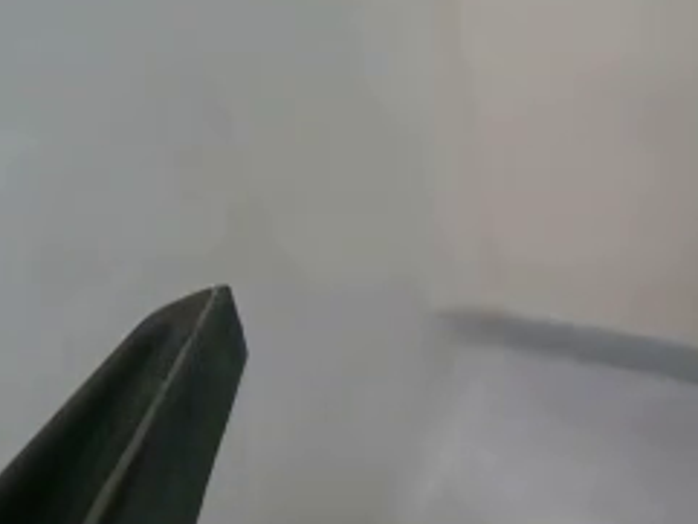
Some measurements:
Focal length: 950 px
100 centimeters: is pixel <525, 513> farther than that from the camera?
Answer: No.
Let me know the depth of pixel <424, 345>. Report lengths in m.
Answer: 0.793
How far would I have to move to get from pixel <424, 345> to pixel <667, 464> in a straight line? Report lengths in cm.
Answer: 24.3
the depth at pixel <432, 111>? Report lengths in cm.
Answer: 70.0
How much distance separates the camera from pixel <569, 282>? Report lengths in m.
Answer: 0.763
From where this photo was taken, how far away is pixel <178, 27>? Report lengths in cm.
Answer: 48.9
